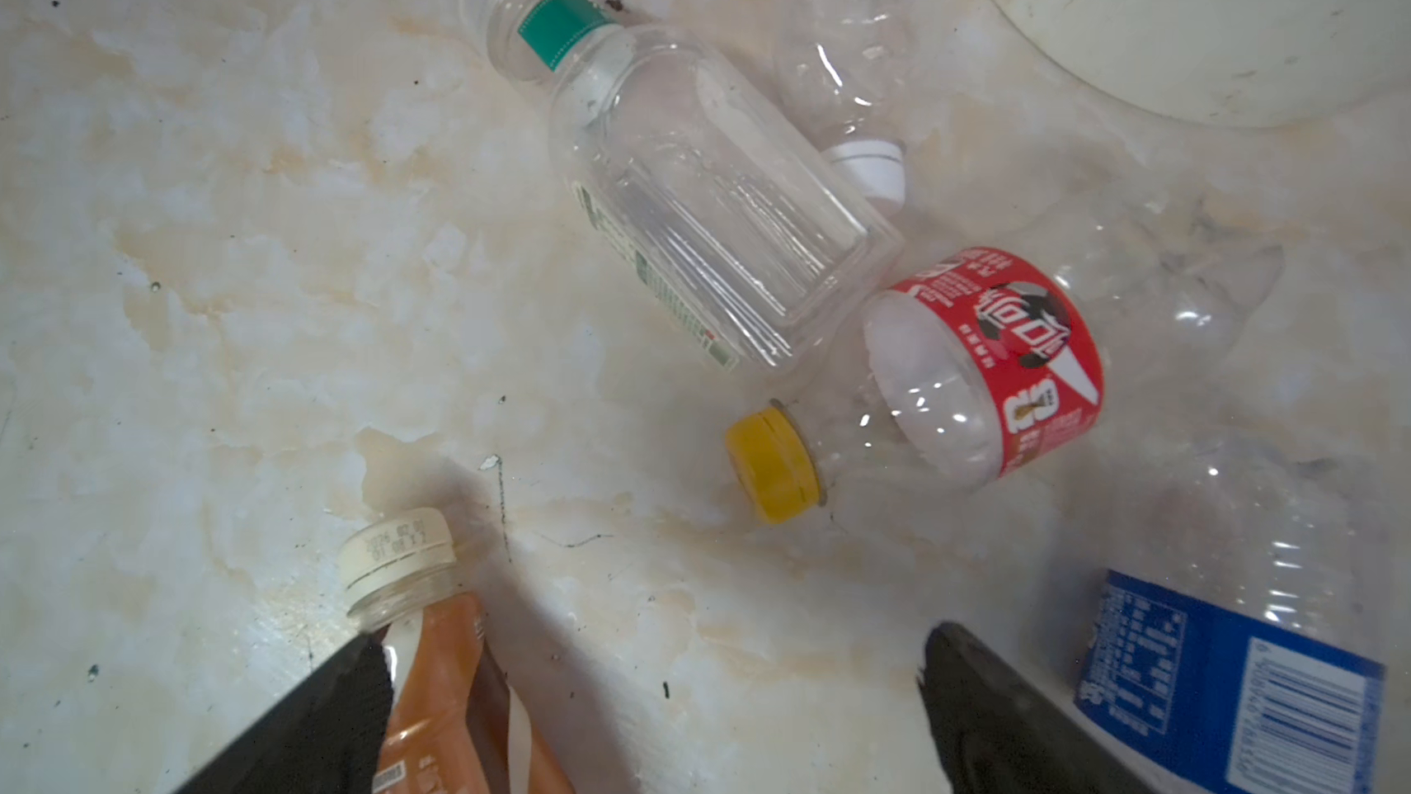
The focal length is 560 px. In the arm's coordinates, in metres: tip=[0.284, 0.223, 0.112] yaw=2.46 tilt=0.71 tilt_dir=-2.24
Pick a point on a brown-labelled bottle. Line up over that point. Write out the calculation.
Brown-labelled bottle: pixel (443, 727)
Where the gripper would land: (652, 569)
Offset right in the picture ≈ -0.055 m
Offset up in the picture ≈ -0.031 m
Picture right, in the arm's axes = (cos(yaw), sin(yaw)) = (cos(2.46), sin(2.46)) = (-0.777, 0.630)
Picture up, in the arm's axes = (-sin(yaw), cos(yaw)) = (-0.630, -0.777)
Move = offset right · picture right + offset up · picture up = -0.055 · (-0.777, 0.630) + (-0.031) · (-0.630, -0.777) = (0.062, -0.011) m
Target = tip + move = (0.284, 0.223) + (0.062, -0.011) = (0.346, 0.212) m
Distance to move = √(0.062² + (-0.011)²) = 0.063 m
Lined up before the move (within 0.02 m)? 0.063 ≥ 0.02, so no
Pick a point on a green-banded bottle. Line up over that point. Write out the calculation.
Green-banded bottle: pixel (700, 214)
Where the gripper would land: (652, 569)
Offset right in the picture ≈ 0.014 m
Offset up in the picture ≈ 0.097 m
Picture right, in the arm's axes = (cos(yaw), sin(yaw)) = (cos(2.46), sin(2.46)) = (-0.777, 0.630)
Picture up, in the arm's axes = (-sin(yaw), cos(yaw)) = (-0.630, -0.777)
Move = offset right · picture right + offset up · picture up = 0.014 · (-0.777, 0.630) + 0.097 · (-0.630, -0.777) = (-0.072, -0.067) m
Target = tip + move = (0.284, 0.223) + (-0.072, -0.067) = (0.212, 0.156) m
Distance to move = √((-0.072)² + (-0.067)²) = 0.098 m
Lined up before the move (within 0.02 m)? 0.098 ≥ 0.02, so no
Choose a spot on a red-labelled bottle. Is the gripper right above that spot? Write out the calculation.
Red-labelled bottle: pixel (991, 360)
Where the gripper would land: (652, 569)
Offset right in the picture ≈ 0.088 m
Offset up in the picture ≈ 0.055 m
Picture right, in the arm's axes = (cos(yaw), sin(yaw)) = (cos(2.46), sin(2.46)) = (-0.777, 0.630)
Picture up, in the arm's axes = (-sin(yaw), cos(yaw)) = (-0.630, -0.777)
Move = offset right · picture right + offset up · picture up = 0.088 · (-0.777, 0.630) + 0.055 · (-0.630, -0.777) = (-0.103, 0.013) m
Target = tip + move = (0.284, 0.223) + (-0.103, 0.013) = (0.181, 0.236) m
Distance to move = √((-0.103)² + 0.013²) = 0.104 m
Lined up (within 0.02 m)? 0.104 ≥ 0.02, so no
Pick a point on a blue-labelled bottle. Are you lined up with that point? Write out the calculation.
Blue-labelled bottle: pixel (1230, 711)
Where the gripper would land: (652, 569)
Offset right in the picture ≈ 0.143 m
Offset up in the picture ≈ -0.026 m
Picture right, in the arm's axes = (cos(yaw), sin(yaw)) = (cos(2.46), sin(2.46)) = (-0.777, 0.630)
Picture up, in the arm's axes = (-sin(yaw), cos(yaw)) = (-0.630, -0.777)
Move = offset right · picture right + offset up · picture up = 0.143 · (-0.777, 0.630) + (-0.026) · (-0.630, -0.777) = (-0.095, 0.110) m
Target = tip + move = (0.284, 0.223) + (-0.095, 0.110) = (0.189, 0.333) m
Distance to move = √((-0.095)² + 0.110²) = 0.145 m
Lined up (within 0.02 m)? 0.145 ≥ 0.02, so no
